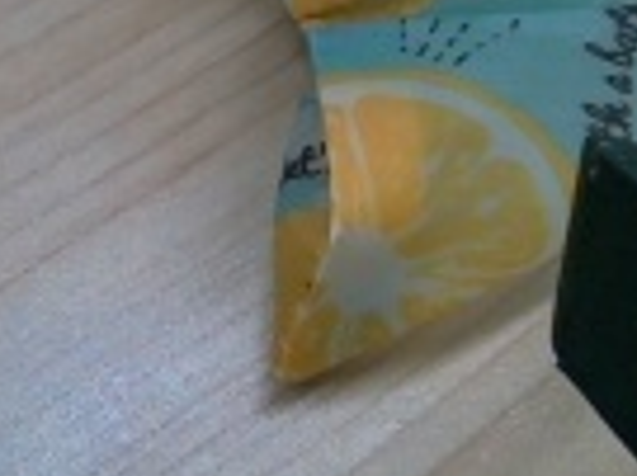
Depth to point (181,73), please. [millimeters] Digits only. 148
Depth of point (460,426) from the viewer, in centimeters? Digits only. 13.5
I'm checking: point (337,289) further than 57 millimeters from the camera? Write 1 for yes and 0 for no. 1
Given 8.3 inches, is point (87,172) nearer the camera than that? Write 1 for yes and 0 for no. 1
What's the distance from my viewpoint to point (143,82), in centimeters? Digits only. 14.7
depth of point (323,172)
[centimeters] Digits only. 12.3
